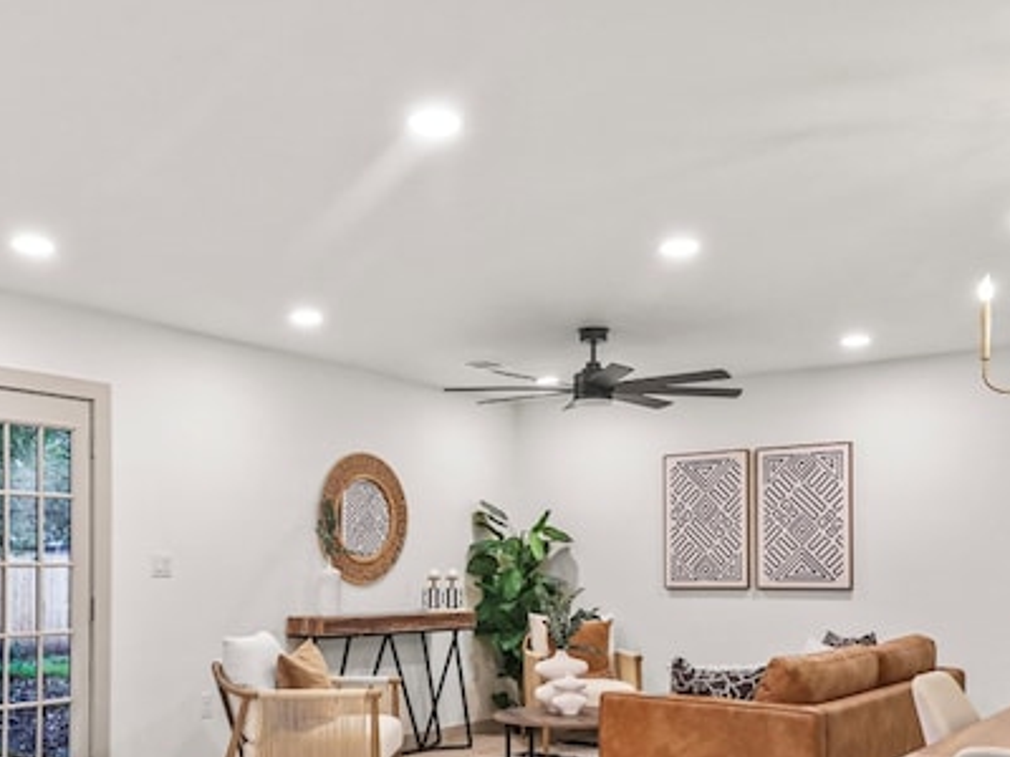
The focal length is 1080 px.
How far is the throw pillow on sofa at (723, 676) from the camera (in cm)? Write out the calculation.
Edge pixels: (670, 675), (760, 683)
Physical size ≈ 37.1 cm
Size in the image = √((760 − 670)² + (683 − 675)²) = 90 px
Depth = focal length × physical size ÷ size in the image = 1080 × 37.1 ÷ 90 = 445.2 cm
